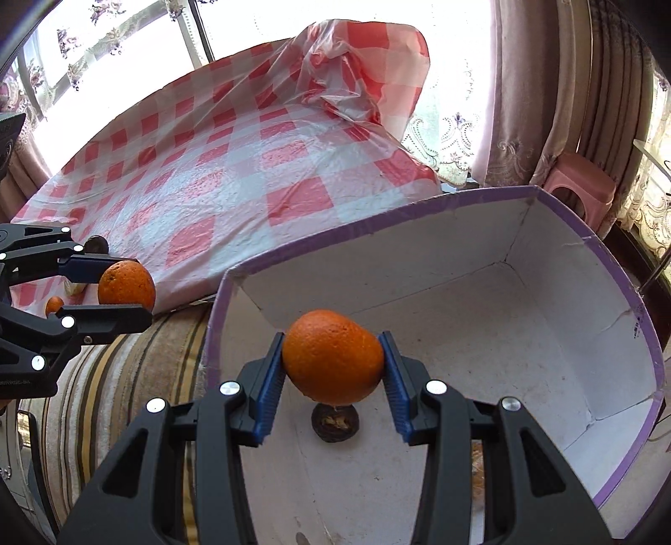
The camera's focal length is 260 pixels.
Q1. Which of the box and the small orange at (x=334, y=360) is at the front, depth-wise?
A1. The small orange

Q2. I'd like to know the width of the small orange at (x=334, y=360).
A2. About 4.2 centimetres

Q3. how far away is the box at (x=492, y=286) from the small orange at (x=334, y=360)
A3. About 24.9 centimetres

